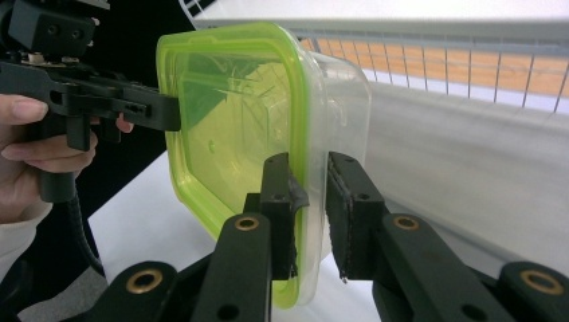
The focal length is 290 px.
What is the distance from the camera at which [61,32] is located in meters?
0.218

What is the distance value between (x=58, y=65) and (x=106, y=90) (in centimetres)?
6.6

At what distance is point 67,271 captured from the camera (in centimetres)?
123.8

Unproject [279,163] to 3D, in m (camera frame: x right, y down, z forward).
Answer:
(-0.001, 0.001, 0.097)

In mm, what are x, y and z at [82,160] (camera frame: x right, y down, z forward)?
(-171, 0, 246)

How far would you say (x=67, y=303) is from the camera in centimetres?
126.4

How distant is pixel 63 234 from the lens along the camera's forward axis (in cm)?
116.9

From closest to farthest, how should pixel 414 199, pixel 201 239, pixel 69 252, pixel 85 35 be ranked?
pixel 85 35 → pixel 414 199 → pixel 201 239 → pixel 69 252

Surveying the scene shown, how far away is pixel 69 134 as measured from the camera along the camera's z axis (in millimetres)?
209

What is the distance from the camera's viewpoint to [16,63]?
0.656ft

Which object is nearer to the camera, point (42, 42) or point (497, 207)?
point (42, 42)

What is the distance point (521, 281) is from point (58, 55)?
299 millimetres

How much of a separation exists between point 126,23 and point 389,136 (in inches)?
39.05

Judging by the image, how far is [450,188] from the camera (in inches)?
10.98

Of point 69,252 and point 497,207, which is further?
point 69,252

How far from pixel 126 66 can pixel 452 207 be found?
1103 millimetres

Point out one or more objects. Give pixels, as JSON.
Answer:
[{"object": "clear wall", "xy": [345, 112]}]

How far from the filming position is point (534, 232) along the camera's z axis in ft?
0.746
